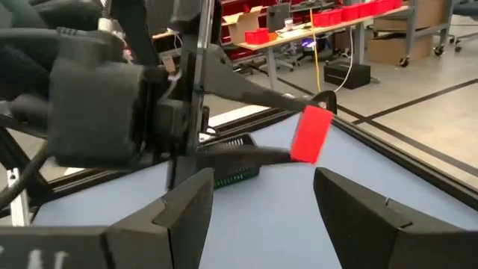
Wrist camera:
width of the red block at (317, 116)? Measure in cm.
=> 1.7 centimetres.
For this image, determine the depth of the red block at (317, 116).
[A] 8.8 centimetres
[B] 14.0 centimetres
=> B
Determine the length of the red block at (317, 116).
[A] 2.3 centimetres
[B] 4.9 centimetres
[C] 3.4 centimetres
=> C
